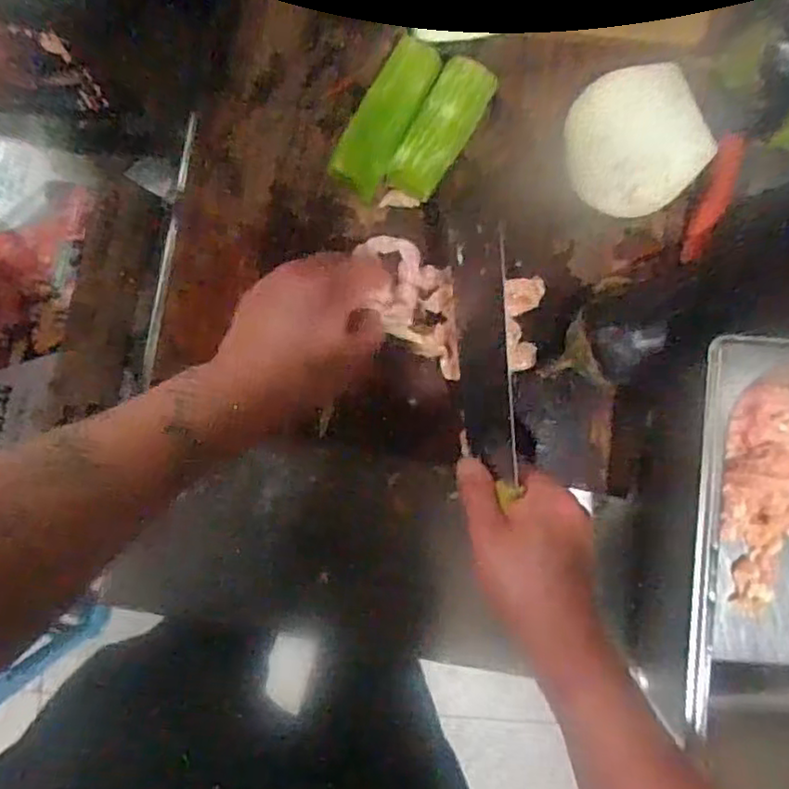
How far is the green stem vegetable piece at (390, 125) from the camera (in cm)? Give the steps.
Endpoints: (422, 42), (347, 185)
Real span ≈ 11.8 cm
Apparent span = √((422 − 347)² + (185 − 42)²) = 161 px
Focal length ≈ 660 px
Distance from the camera = focal length × real span / apparent span = 660 × 11.8 / 161 = 48.4 cm
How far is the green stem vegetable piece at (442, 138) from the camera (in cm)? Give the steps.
Endpoints: (479, 62), (404, 195)
Real span ≈ 11.2 cm
Apparent span = √((479 − 404)² + (195 − 62)²) = 153 px
Distance from the camera = focal length × real span / apparent span = 660 × 11.2 / 153 = 48.3 cm
